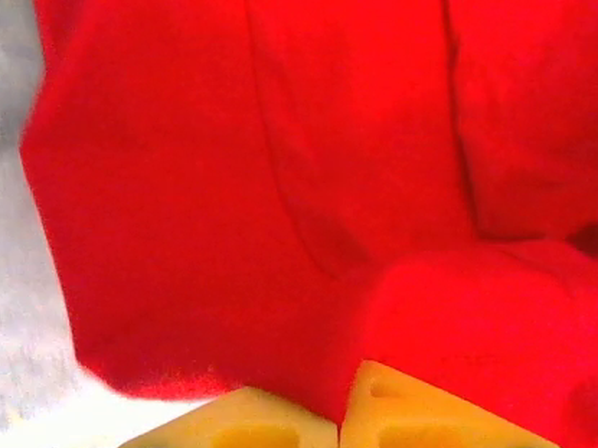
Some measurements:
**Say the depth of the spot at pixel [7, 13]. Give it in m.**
0.157 metres

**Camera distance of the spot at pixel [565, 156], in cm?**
23.8 centimetres

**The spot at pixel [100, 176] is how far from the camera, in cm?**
17.0 centimetres

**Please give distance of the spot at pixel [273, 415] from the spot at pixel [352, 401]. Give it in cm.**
1.1 centimetres

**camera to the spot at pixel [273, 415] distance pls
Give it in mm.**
74 millimetres

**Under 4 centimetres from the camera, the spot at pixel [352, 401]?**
nope

